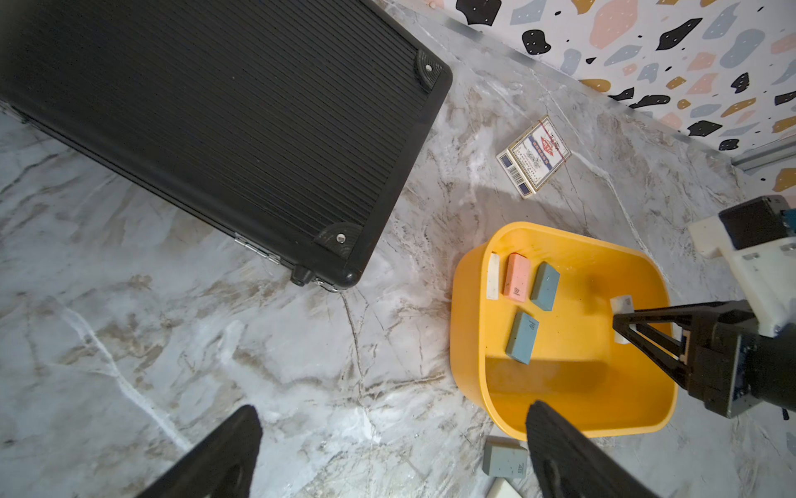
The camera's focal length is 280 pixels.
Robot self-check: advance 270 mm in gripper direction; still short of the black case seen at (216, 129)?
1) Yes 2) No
2) No
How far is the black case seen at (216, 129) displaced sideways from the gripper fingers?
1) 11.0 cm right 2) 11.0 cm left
2) 11.0 cm left
